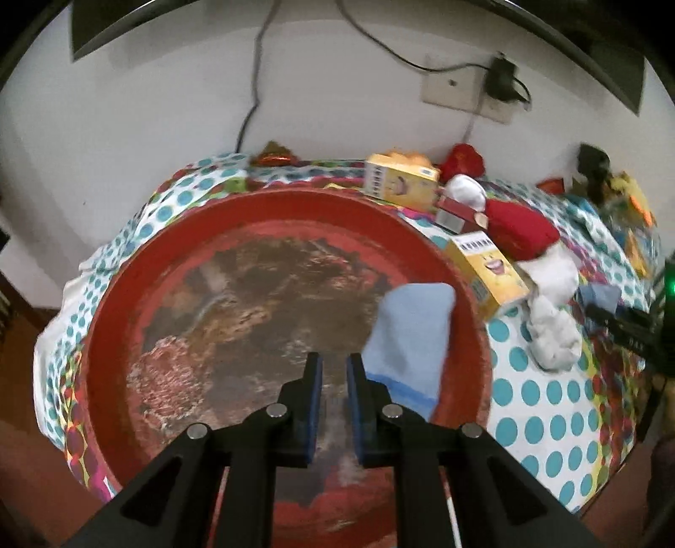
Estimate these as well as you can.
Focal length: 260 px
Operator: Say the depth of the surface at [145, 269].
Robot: 0.212m
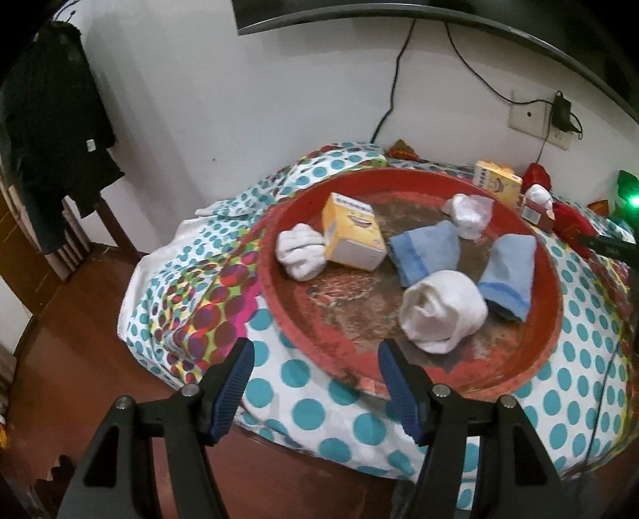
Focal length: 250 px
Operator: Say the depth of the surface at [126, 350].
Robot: 0.907m
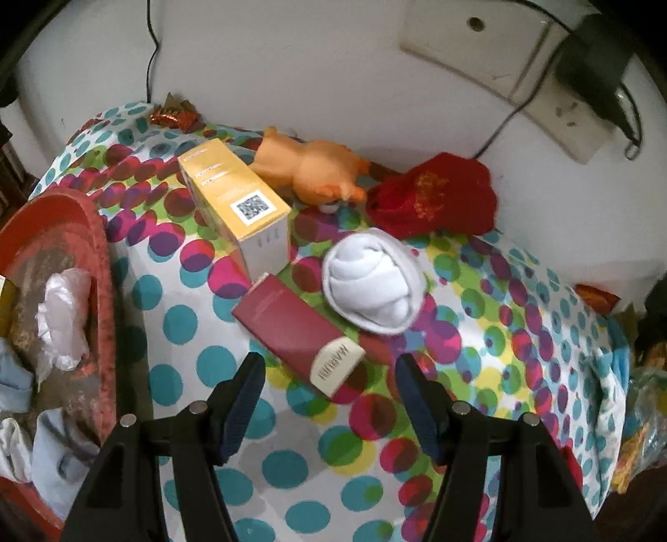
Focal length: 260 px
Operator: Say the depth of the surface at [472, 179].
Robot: 0.146m
